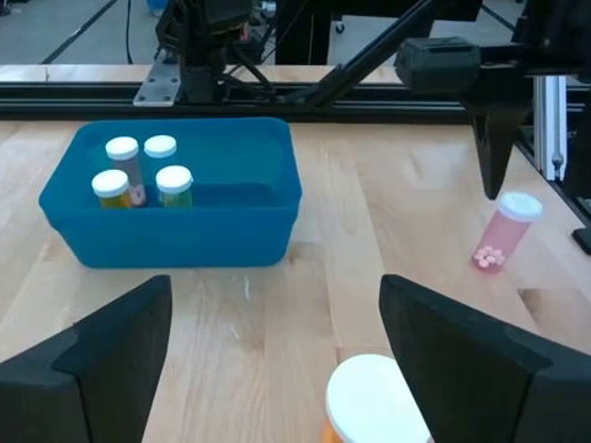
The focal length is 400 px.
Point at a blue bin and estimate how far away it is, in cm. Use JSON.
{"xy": [177, 239], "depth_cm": 29.0}
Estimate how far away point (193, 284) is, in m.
0.304
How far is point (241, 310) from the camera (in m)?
0.286
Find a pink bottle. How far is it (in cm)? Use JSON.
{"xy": [504, 234], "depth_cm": 28.6}
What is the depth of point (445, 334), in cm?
7.8
